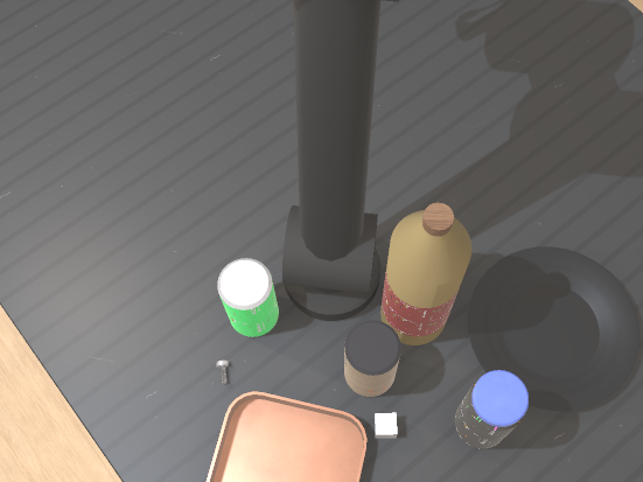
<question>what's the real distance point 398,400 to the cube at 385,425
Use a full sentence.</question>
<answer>A string stretched from point 398,400 to the cube at 385,425 would measure 48 millimeters.</answer>
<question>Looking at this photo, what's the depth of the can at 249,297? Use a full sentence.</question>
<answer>The can at 249,297 lies at roughly 999 millimeters from the camera.</answer>
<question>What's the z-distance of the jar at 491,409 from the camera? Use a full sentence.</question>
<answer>As far as I can tell, the jar at 491,409 is 912 millimeters from the camera.</answer>
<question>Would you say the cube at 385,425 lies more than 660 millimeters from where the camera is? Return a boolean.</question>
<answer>True</answer>
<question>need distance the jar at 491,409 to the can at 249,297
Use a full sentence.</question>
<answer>distance from the jar at 491,409 to the can at 249,297 is roughly 308 millimeters</answer>
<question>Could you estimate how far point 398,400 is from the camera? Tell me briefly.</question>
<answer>Looking through the camera, point 398,400 is about 1069 millimeters away.</answer>
